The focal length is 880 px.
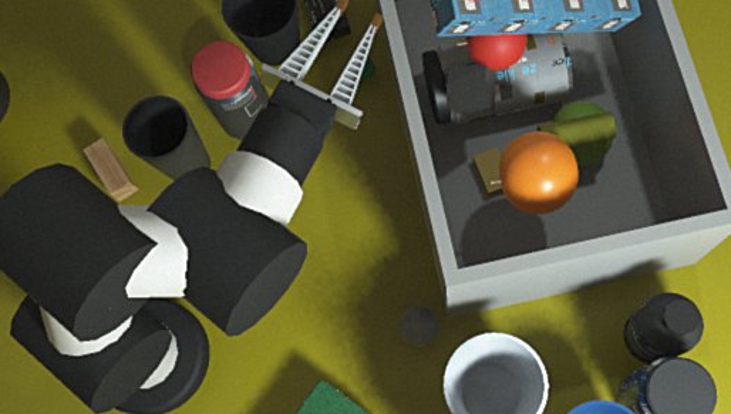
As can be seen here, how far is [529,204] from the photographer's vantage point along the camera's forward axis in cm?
79.9

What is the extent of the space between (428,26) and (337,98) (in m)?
0.286

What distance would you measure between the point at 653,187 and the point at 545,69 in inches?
6.83

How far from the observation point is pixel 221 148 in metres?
0.977

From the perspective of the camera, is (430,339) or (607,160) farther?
(607,160)

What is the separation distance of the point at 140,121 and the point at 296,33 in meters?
0.192

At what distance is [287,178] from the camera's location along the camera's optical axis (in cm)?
68.1

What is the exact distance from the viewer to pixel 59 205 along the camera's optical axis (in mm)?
619

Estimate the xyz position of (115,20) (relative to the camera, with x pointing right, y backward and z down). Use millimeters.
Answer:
(-289, -1034, -216)

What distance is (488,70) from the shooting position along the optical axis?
33.14 inches

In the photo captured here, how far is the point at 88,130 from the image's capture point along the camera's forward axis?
998mm

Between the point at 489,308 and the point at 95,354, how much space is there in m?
0.383

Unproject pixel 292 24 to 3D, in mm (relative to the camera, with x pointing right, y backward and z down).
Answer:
(-76, -921, -190)

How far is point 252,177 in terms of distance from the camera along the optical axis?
66.8cm

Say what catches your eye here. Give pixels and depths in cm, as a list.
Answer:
- jar [229, 86]: 85.4 cm
- block [488, 171]: 92.0 cm

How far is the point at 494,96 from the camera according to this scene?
0.862 metres
